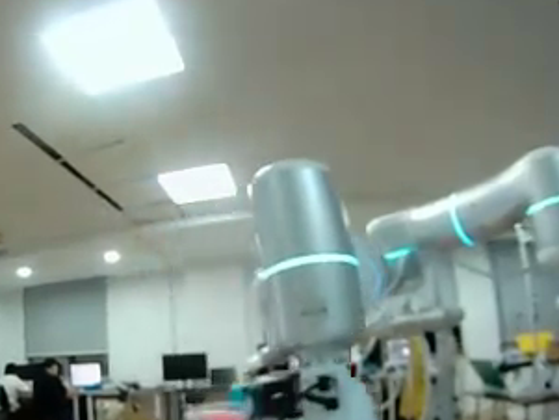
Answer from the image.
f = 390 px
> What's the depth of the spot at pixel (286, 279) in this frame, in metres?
0.361 metres or so.
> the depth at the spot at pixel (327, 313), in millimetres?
It's roughly 344 millimetres from the lens.
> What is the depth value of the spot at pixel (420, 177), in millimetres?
The spot at pixel (420, 177) sits about 3868 millimetres away.
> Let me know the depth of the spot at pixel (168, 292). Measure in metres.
The camera is 4.910 metres from the spot at pixel (168, 292).
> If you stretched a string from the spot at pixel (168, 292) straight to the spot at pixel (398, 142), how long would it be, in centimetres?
roughly 342.8 centimetres
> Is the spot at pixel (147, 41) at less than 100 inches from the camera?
Yep
